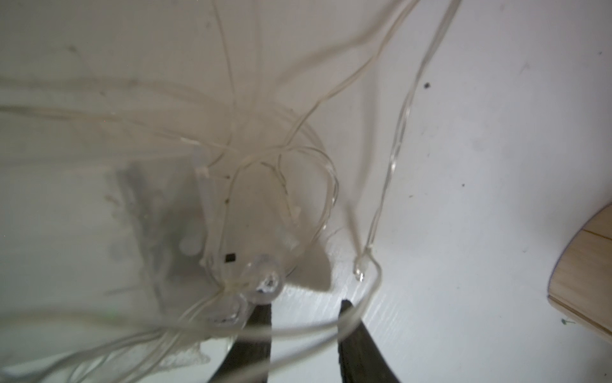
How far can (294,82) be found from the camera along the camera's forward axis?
71 millimetres

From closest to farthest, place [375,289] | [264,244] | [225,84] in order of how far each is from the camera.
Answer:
[225,84], [264,244], [375,289]

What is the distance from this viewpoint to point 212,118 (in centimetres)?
6.8

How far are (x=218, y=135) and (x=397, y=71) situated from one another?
68 millimetres

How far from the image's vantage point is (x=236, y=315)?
0.274 ft

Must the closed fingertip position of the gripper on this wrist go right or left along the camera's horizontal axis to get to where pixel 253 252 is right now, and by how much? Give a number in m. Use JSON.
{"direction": "left", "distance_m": 0.021}

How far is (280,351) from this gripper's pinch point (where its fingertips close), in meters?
0.03

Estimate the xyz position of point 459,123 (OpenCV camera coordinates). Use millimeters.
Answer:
(68, -28, 94)

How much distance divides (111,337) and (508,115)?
0.19 meters

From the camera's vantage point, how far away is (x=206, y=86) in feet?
0.21

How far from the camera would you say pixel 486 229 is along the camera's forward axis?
0.12 metres

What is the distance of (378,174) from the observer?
0.298 ft

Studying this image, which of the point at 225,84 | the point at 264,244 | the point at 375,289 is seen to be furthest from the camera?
the point at 375,289

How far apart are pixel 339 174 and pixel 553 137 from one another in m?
0.12

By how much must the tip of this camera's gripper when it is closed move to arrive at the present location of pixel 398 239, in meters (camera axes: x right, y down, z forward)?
(0.046, -0.028, 0.010)

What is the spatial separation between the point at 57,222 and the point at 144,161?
31 millimetres

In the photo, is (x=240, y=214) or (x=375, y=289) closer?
(x=240, y=214)

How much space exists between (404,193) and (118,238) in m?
0.11

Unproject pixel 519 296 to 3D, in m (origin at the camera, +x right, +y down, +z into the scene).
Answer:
(0.156, 0.071, 0.155)

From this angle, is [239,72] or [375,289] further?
[375,289]

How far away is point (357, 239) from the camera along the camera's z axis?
0.10 m

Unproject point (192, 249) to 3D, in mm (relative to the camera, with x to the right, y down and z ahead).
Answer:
(-40, 19, 76)

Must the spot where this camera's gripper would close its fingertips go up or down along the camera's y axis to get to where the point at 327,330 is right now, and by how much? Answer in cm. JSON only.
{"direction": "down", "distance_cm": 1.8}

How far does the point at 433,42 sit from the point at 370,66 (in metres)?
0.03

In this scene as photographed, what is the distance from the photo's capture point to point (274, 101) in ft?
0.23

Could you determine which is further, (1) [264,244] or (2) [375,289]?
(2) [375,289]

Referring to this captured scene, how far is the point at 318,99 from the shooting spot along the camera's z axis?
7.5cm
